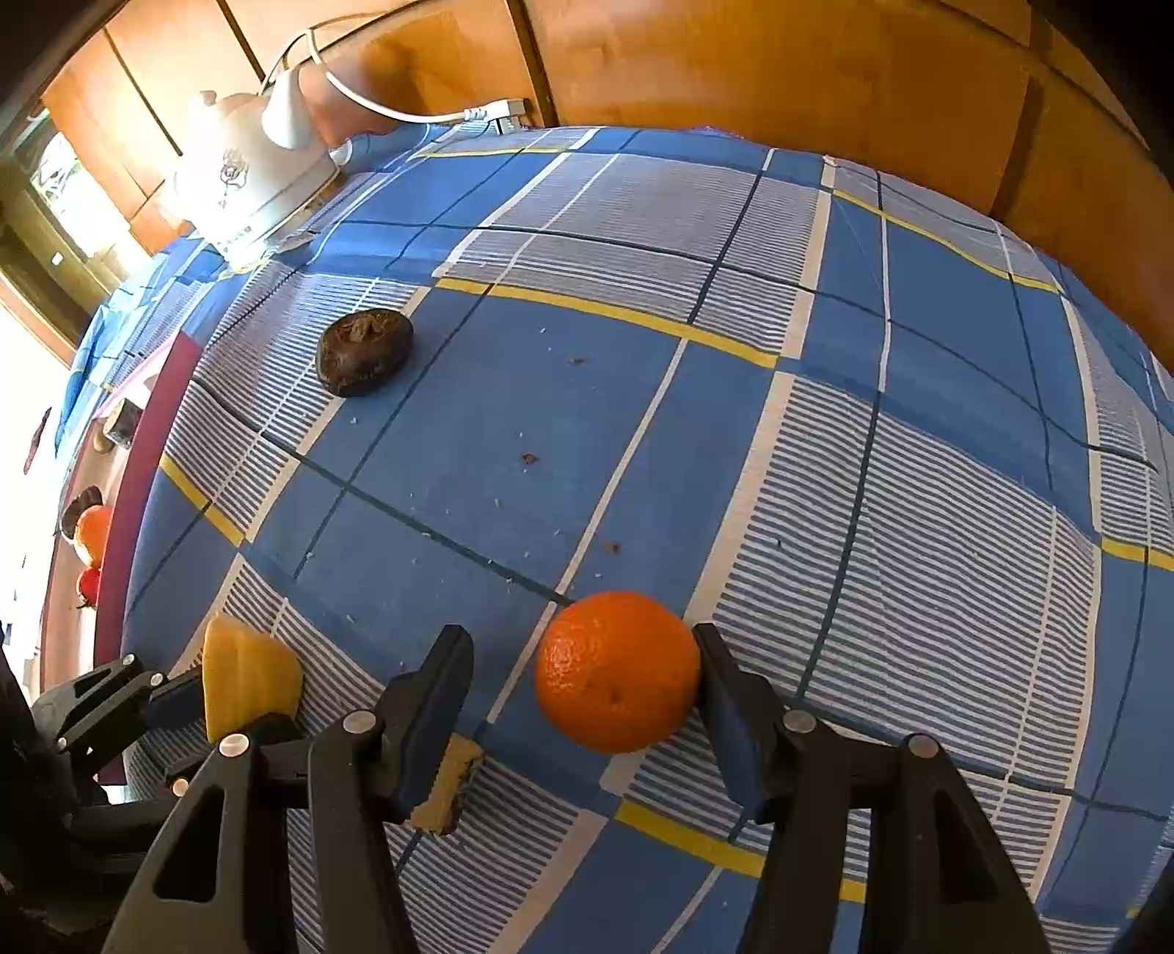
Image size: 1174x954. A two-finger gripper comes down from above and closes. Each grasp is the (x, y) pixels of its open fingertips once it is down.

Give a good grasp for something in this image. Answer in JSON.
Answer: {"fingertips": [[314, 412], [430, 310]]}

